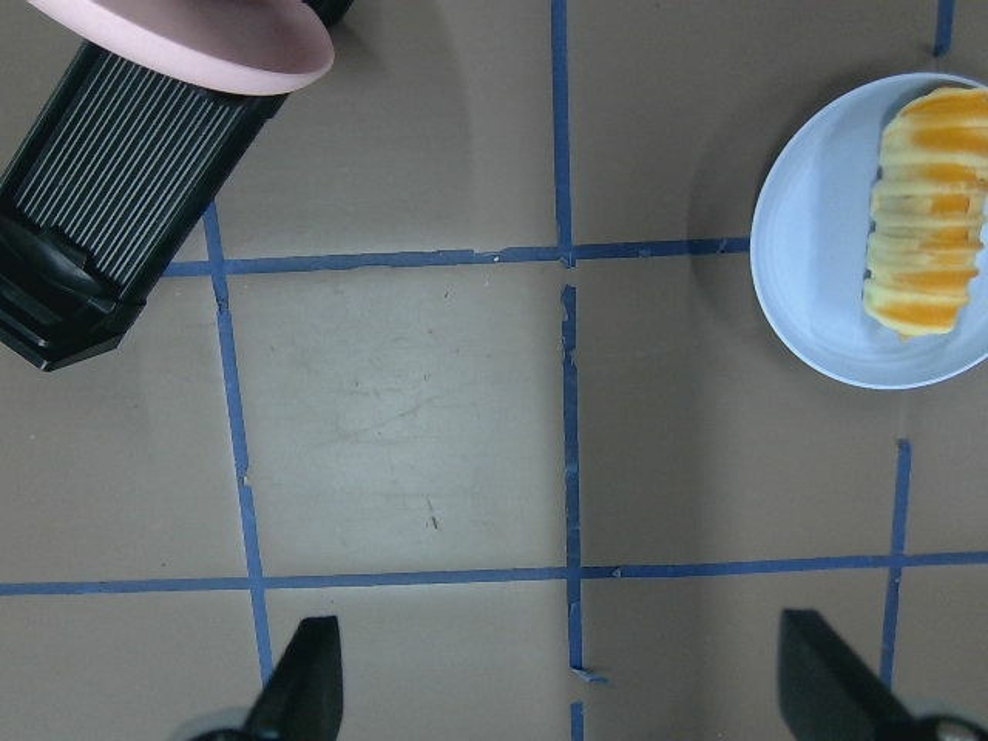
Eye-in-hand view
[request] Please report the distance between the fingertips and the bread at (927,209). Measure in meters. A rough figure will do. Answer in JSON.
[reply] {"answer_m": 0.40}
